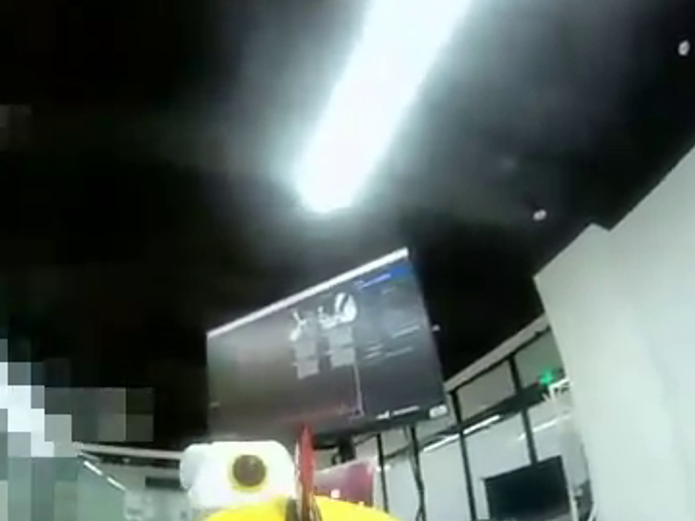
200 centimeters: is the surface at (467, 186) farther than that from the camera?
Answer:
Yes.
